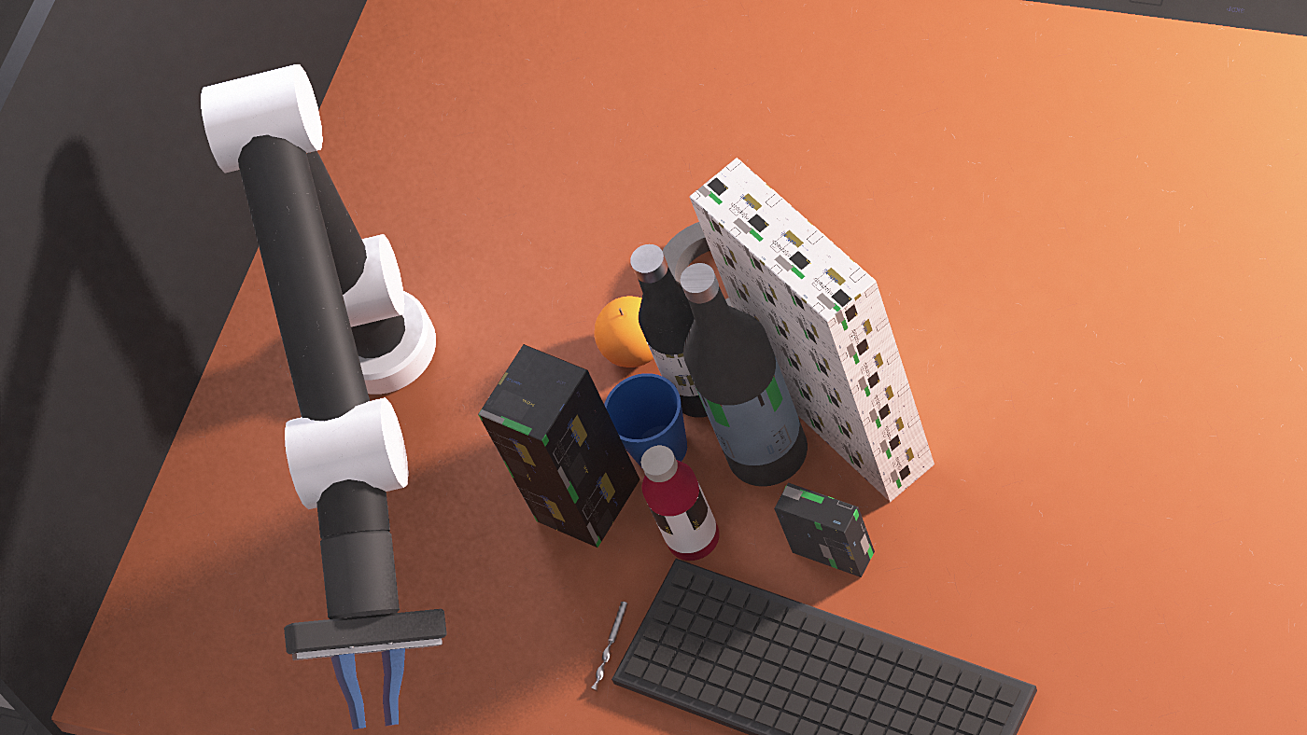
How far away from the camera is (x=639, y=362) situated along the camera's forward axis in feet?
10.049

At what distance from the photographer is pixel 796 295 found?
106.96 inches

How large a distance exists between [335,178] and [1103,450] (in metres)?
0.853

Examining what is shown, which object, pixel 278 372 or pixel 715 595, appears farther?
pixel 278 372

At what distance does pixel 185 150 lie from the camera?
10.174 feet

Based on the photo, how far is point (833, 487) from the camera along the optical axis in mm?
2978

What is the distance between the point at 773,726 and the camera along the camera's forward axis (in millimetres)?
2852

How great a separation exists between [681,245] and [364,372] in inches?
12.89

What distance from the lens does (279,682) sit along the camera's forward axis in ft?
9.861

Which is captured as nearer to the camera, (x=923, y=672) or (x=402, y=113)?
(x=923, y=672)

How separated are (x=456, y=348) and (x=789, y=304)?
19.64 inches

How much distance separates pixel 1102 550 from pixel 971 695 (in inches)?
7.18

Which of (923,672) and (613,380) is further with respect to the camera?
(613,380)

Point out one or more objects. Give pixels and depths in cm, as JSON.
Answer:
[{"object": "bottle", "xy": [678, 505], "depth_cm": 288.7}, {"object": "keyboard", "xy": [804, 668], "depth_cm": 287.1}]

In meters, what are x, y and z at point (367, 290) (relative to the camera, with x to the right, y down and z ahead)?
(-0.266, -0.072, 3.031)

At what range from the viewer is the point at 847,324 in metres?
2.716

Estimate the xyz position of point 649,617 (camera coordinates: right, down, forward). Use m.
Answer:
(-0.004, 0.225, 2.936)

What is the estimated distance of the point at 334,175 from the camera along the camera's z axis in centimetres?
329.5
